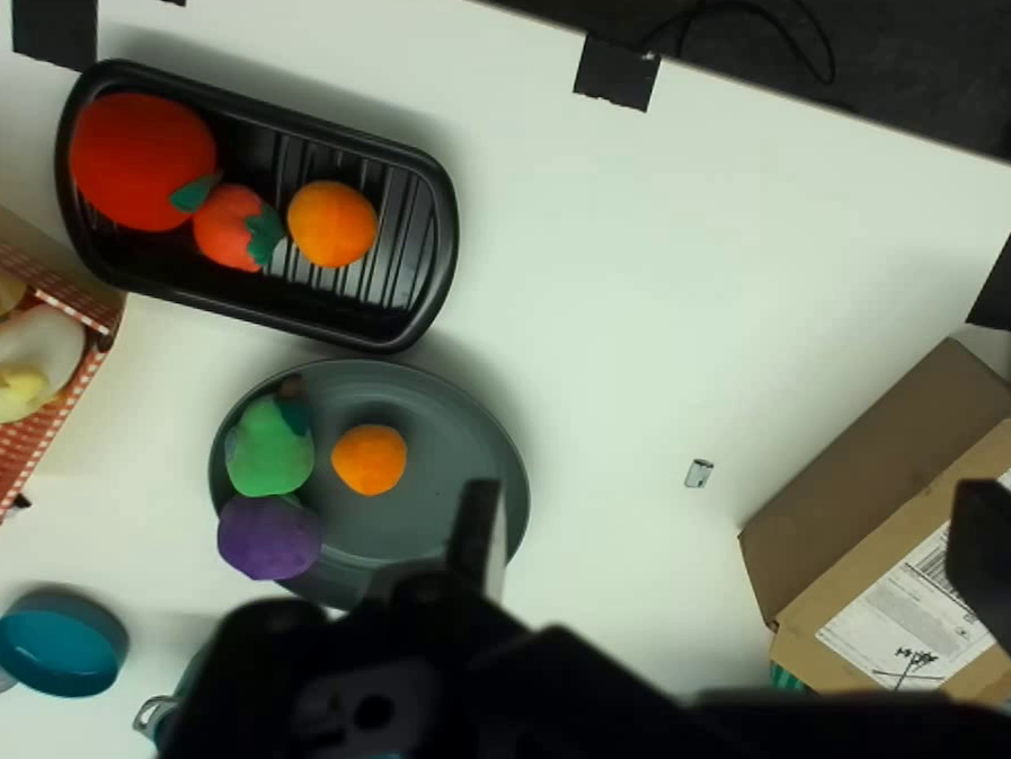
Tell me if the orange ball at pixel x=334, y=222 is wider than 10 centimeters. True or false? False
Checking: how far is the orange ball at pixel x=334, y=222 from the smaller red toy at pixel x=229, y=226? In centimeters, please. Approx. 6.6 centimeters
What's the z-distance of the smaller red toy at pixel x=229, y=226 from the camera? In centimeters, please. Approx. 53.5 centimeters
